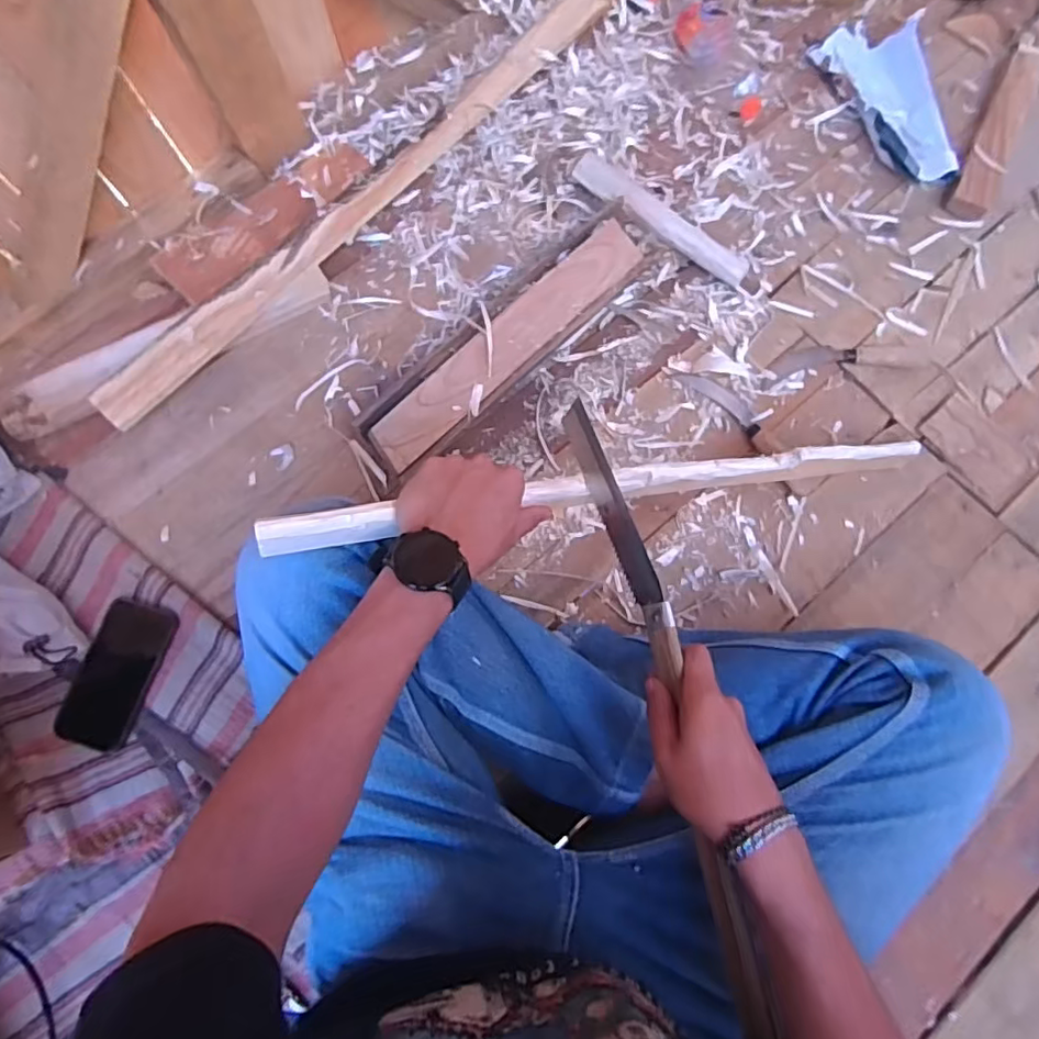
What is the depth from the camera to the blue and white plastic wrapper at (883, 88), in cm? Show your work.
Edge pixels: (905, 22), (948, 181)
True size parallel to the image plane ≈ 22.1 cm
Size in the image = sqrt((948 - 905)^2 + (181 - 22)^2) = 165 px
Focal length ≈ 640 px
Depth = focal length * true size / size in the image = 640 * 22.1 / 165 = 85.7 cm
